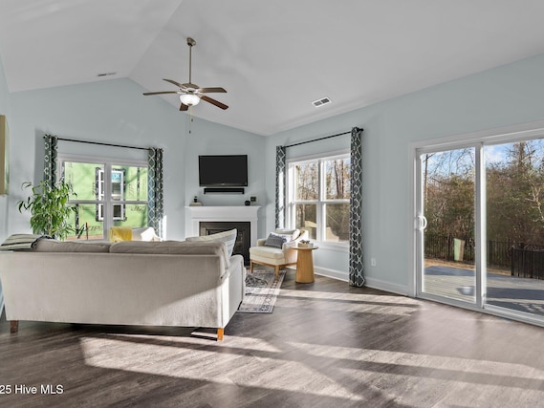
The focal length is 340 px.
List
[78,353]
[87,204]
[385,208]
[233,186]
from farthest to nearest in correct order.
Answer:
[233,186] > [87,204] > [385,208] > [78,353]

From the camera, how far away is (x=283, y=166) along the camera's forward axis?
22.4ft

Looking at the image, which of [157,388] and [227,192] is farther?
[227,192]

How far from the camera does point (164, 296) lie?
3179 mm

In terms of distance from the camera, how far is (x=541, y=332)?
325cm

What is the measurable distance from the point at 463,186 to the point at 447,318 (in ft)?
5.23

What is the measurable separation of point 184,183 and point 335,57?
4247mm

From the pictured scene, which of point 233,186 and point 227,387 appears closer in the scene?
point 227,387

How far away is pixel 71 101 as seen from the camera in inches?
235

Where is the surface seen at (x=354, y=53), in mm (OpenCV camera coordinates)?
(997, -1816, 4116)

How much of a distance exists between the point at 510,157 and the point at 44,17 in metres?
5.05

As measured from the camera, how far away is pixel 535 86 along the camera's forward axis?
3.42 metres

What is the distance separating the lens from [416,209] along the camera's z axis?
458cm

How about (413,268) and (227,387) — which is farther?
(413,268)

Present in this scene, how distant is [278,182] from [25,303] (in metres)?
4.57

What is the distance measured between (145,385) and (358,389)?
56.8 inches

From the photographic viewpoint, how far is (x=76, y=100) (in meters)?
6.04

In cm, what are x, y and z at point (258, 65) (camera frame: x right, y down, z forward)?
(-19, -199, 492)

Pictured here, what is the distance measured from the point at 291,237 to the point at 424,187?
8.11 feet

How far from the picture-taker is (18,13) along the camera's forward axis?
10.6ft

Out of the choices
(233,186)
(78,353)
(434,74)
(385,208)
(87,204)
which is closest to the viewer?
(78,353)

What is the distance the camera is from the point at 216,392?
228 centimetres

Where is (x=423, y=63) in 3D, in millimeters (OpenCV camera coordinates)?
(1771, -1646, 3960)
